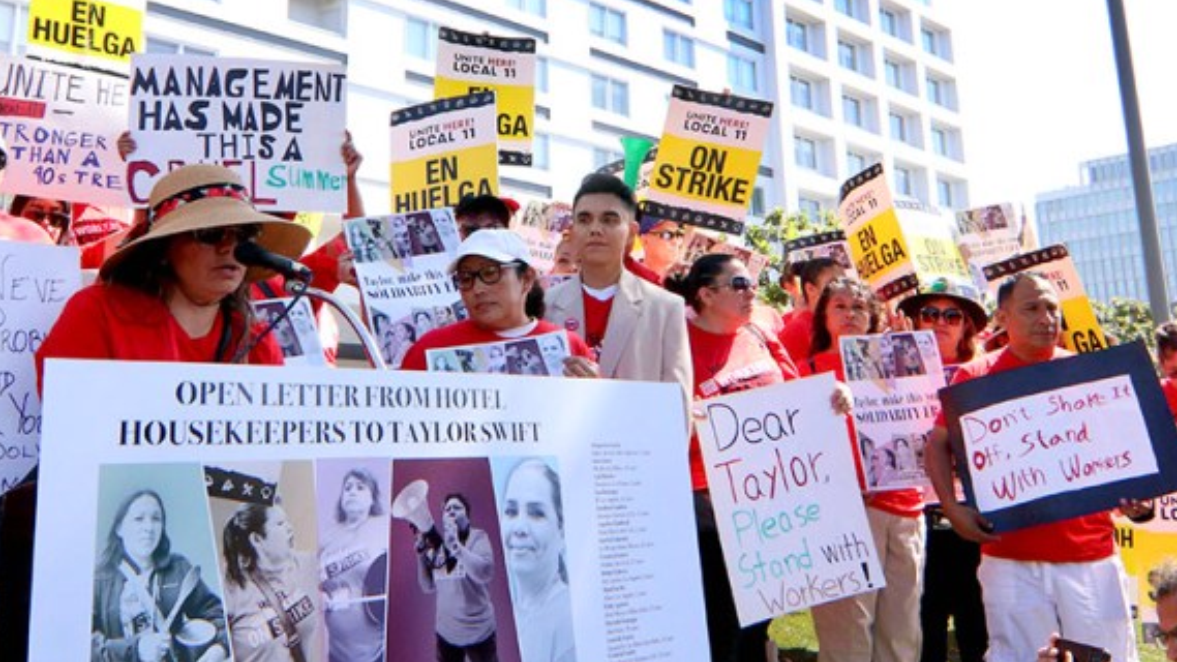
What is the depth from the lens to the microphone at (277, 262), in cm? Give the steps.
Opposite edges: (235, 248), (311, 282)
True size across the line of sight ≈ 19.2 cm
Size in pixels = √((311 − 235)² + (282 − 248)²) = 83 px
Focal length ≈ 1030 px
Depth = focal length × true size / size in pixels = 1030 × 19.2 / 83 = 238.3 cm
